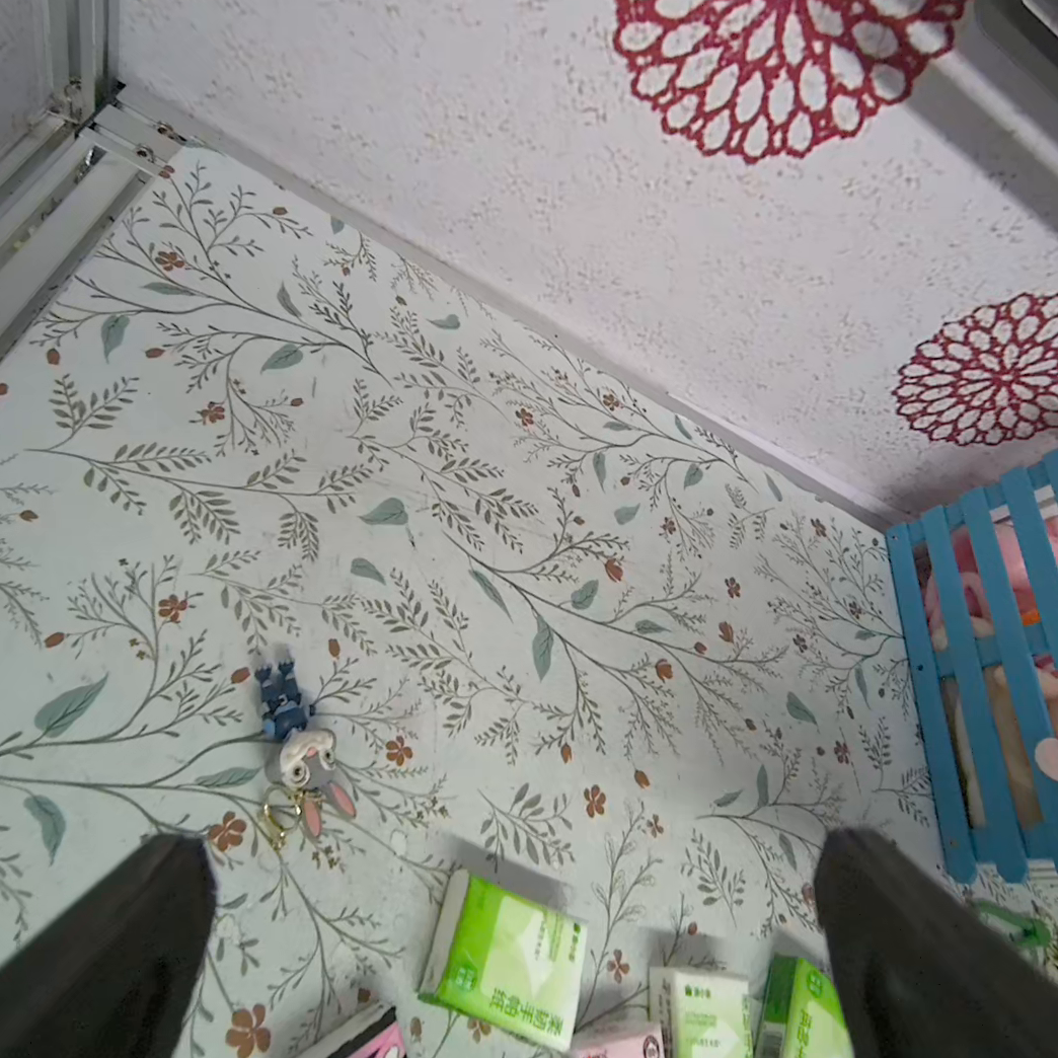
how big is the storage box at (509, 950) lengthwise
=> about 3.0 in
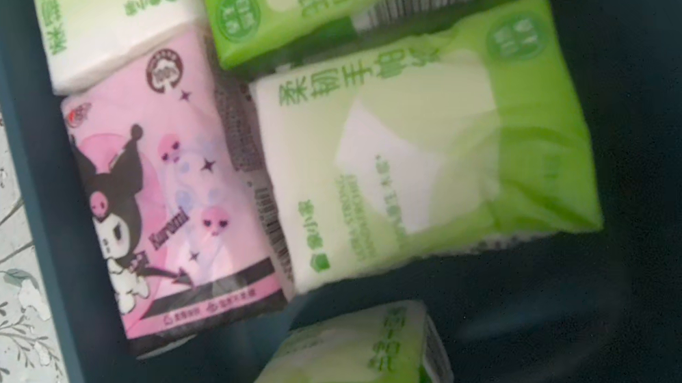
how big is the green pack at (430, 146) lengthwise
=> about 2.7 in
